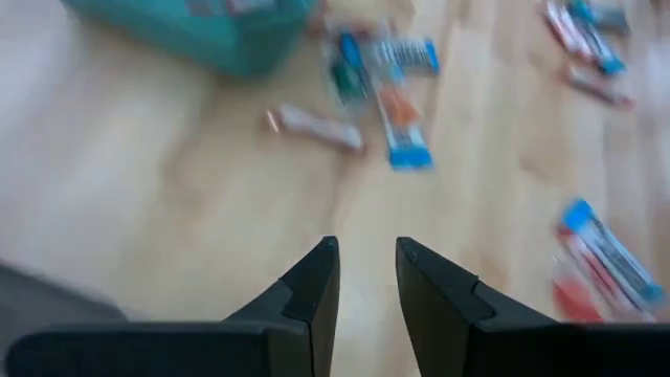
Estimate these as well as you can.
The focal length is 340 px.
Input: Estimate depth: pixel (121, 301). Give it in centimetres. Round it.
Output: around 19 centimetres
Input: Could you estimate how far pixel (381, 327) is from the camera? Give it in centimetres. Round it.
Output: around 22 centimetres
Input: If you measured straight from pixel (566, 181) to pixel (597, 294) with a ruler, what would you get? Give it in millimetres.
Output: around 98 millimetres
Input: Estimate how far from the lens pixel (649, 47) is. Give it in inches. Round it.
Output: around 16 inches
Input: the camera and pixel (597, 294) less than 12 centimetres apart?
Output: no
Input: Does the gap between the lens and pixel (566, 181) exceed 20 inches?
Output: no
